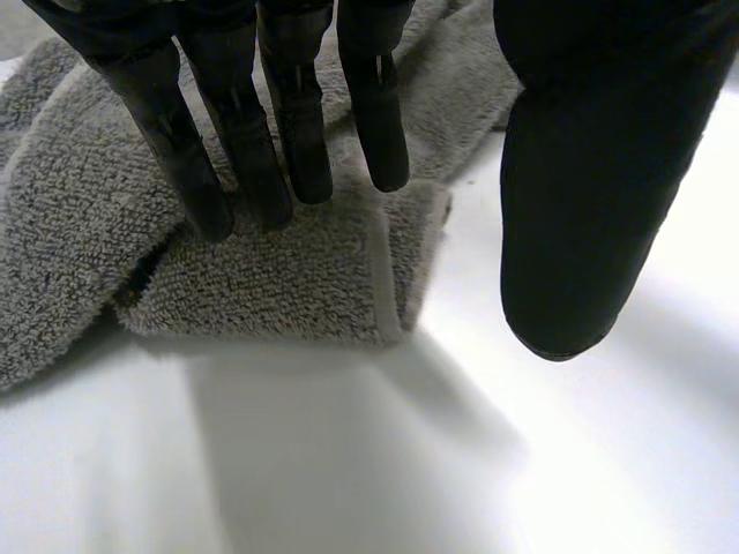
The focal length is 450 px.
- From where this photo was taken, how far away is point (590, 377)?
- about 201 mm
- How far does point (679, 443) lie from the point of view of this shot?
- about 186 mm
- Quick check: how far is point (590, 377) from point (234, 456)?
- about 159 mm
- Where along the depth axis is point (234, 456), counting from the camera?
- about 191 mm
